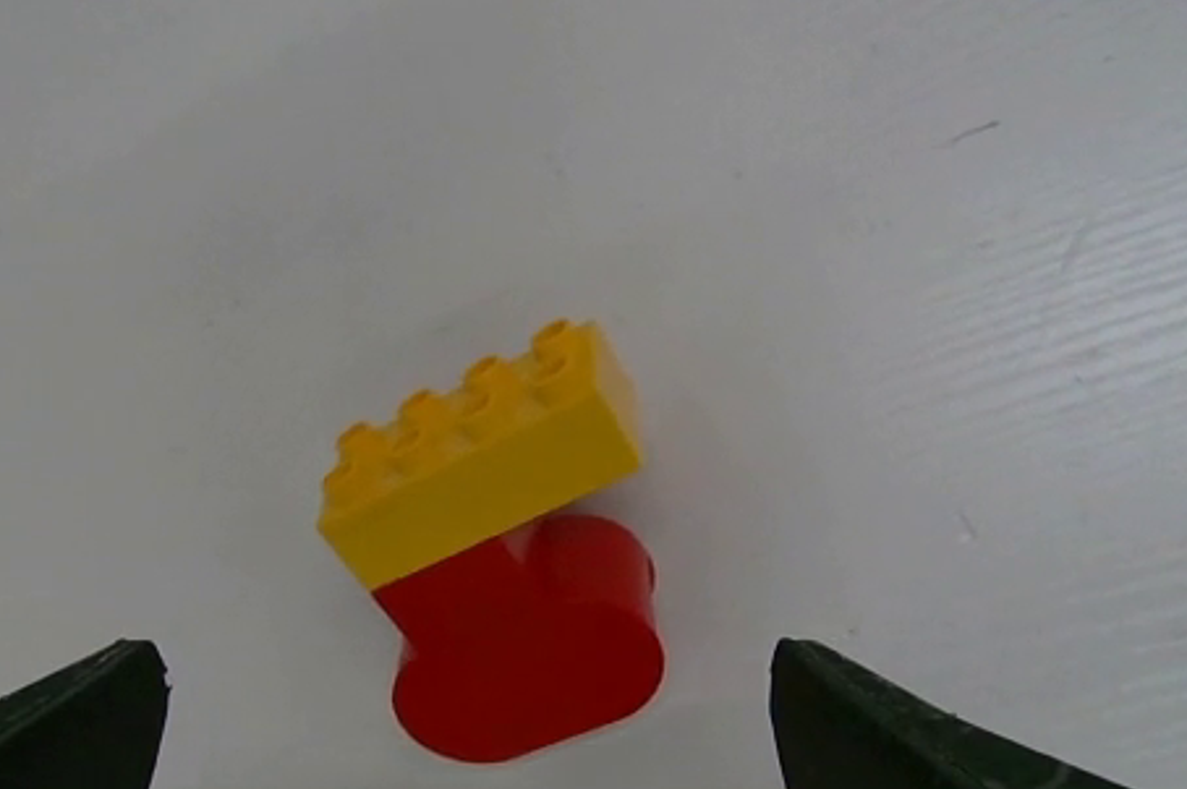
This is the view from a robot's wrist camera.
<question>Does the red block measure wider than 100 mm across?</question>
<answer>no</answer>
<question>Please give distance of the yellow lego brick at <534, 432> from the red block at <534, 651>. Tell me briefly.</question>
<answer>I get 53 mm.</answer>
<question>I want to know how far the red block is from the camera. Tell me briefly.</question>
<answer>Approximately 219 mm.</answer>
